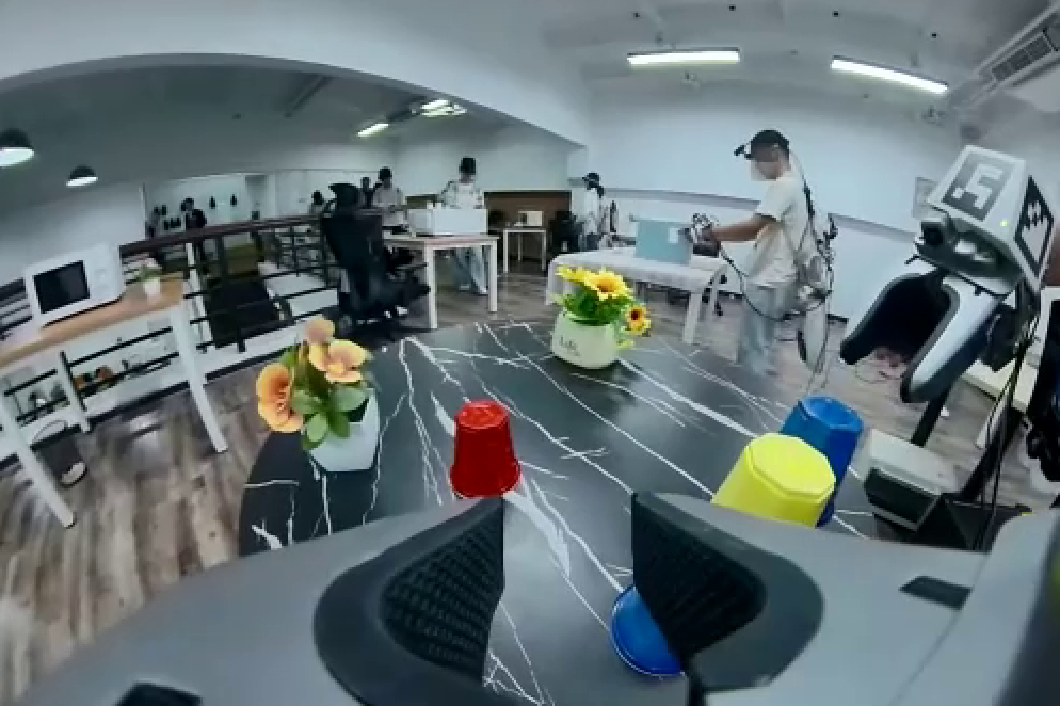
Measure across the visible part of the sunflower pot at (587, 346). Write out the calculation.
Actual size ≈ 12.5 cm
Edge pixels: (552, 334), (618, 352)
Size in pixels = √((618 - 552)² + (352 - 334)²) = 68 px
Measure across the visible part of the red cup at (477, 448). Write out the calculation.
Actual size ≈ 5.4 cm
Edge pixels: (455, 448), (512, 448)
Size in pixels = 512 - 455 = 57 px
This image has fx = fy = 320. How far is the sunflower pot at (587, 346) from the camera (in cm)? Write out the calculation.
Depth = focal length × actual size / size in pixels = 320 × 12.5 / 68 = 58.8 cm
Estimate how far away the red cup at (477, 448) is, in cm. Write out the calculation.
Depth = focal length × actual size / size in pixels = 320 × 5.4 / 57 = 30.3 cm
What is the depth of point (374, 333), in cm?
229.2
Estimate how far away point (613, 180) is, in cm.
477.8
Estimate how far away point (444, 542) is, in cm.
6.4
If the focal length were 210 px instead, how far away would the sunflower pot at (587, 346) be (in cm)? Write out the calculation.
Depth = focal length × actual size / size in pixels = 210 × 12.5 / 68 = 38.6 cm
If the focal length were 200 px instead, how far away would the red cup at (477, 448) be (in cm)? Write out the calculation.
Depth = focal length × actual size / size in pixels = 200 × 5.4 / 57 = 18.9 cm
